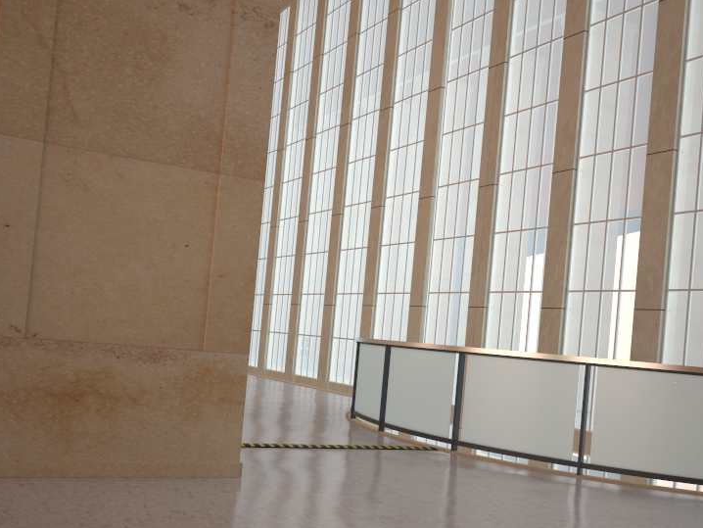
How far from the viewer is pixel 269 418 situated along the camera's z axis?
17290 millimetres

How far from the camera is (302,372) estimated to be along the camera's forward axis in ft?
116

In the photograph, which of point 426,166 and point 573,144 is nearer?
point 573,144

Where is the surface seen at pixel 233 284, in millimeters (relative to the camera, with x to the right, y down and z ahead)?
(-1379, 247, 10272)

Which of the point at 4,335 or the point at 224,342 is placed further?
the point at 224,342

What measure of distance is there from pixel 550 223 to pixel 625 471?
1083cm

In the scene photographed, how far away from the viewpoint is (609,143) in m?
20.7

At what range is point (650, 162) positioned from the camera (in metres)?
19.3

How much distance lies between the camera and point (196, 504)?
27.6ft

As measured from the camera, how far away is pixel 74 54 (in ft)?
31.5

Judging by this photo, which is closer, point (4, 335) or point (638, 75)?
point (4, 335)

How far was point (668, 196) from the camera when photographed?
61.1ft

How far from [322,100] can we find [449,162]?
1105 cm

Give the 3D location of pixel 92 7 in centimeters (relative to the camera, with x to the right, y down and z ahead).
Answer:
(-278, -275, 972)

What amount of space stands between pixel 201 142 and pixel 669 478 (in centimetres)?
777

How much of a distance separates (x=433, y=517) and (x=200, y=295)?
12.1 ft

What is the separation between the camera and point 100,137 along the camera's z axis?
9692 millimetres

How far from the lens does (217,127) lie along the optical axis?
1029cm

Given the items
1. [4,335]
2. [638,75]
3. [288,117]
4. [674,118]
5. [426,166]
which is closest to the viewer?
[4,335]

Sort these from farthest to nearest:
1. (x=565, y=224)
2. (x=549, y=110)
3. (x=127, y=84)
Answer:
(x=549, y=110), (x=565, y=224), (x=127, y=84)

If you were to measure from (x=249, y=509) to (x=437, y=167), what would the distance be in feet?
67.1

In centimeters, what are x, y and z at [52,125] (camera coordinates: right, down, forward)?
(-315, -145, 948)

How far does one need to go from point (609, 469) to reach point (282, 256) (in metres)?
27.4
